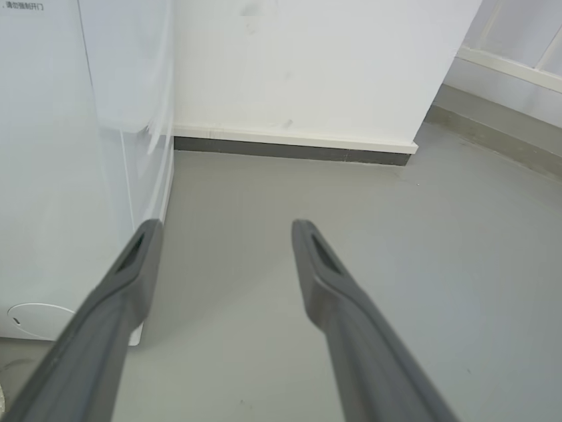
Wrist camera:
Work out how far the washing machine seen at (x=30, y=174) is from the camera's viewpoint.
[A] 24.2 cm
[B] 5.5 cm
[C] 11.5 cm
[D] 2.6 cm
[A]
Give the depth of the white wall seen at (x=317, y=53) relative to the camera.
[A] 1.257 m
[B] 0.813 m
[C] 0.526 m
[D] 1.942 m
[B]
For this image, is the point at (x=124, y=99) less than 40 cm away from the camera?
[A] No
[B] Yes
[B]
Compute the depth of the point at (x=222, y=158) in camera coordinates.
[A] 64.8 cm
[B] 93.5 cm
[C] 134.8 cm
[B]
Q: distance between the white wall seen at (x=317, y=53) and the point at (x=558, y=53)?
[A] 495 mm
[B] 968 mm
[B]
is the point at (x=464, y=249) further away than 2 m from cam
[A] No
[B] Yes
[A]
